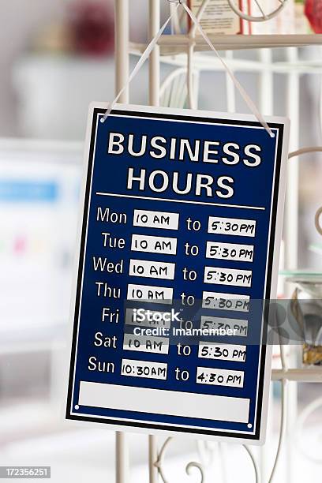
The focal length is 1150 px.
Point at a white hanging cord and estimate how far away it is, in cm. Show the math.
Position in the image: (140, 63)
Edge pixels: (102, 121), (179, 3)
Size in pixels = sqrt((179 - 102)^2 + (121 - 3)^2) = 141 px
True size: about 12.7 cm
Distance from the camera = focal length * true size / size in pixels = 1150 * 12.7 / 141 = 103.6 cm
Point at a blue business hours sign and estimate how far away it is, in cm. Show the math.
Position in the image: (177, 272)
Edge pixels: (166, 431), (187, 111)
Size in pixels = sqrt((187 - 166)^2 + (431 - 111)^2) = 321 px
True size: about 28.6 cm
Distance from the camera = focal length * true size / size in pixels = 1150 * 28.6 / 321 = 102.5 cm
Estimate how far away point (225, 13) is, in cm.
123.9
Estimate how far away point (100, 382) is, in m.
1.031
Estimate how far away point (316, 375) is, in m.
1.158
